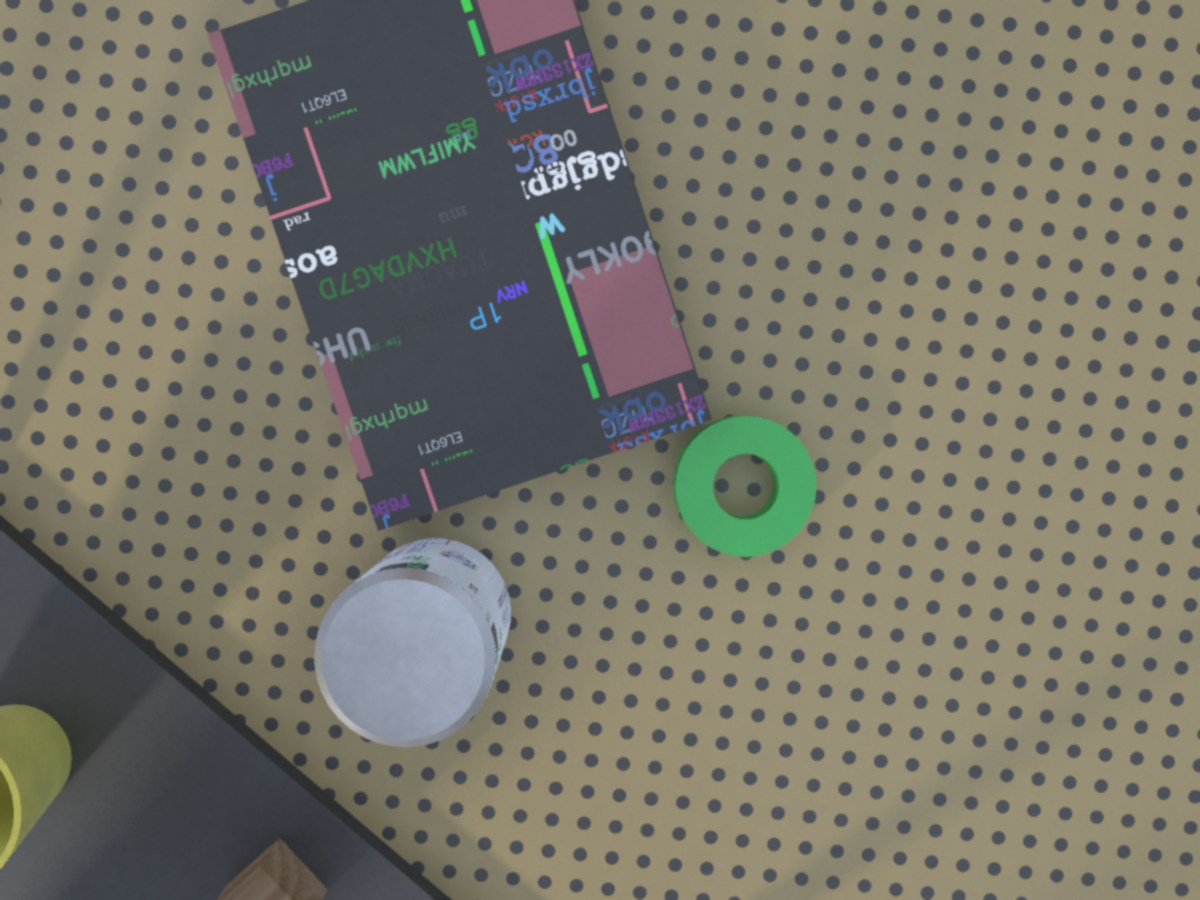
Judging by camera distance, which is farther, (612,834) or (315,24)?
(612,834)

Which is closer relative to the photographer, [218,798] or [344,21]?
[344,21]

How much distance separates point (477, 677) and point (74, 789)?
0.786ft

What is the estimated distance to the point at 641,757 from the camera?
23.37 inches

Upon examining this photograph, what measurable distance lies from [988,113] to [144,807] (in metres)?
0.54

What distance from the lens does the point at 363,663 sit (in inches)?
18.84

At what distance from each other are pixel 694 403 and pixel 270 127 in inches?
9.21

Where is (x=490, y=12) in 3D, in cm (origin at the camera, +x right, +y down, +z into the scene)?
(-5.0, -20.1, 54.3)

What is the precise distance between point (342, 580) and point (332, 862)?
13.8cm

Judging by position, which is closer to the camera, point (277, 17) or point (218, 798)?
point (277, 17)

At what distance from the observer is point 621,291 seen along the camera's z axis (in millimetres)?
550

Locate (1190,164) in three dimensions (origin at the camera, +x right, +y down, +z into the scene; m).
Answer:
(0.292, -0.141, 0.584)

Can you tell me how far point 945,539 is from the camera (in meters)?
0.59

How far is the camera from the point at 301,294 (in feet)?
1.80

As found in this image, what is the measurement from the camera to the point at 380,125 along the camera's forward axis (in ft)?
1.79

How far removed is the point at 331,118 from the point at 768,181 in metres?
0.21

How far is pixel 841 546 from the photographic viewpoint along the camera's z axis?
590 millimetres

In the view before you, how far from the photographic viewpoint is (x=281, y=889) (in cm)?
54.4

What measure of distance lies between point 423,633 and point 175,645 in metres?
0.18

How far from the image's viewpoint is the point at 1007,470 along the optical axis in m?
0.59

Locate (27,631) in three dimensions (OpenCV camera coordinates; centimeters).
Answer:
(-27.8, 8.8, 57.2)
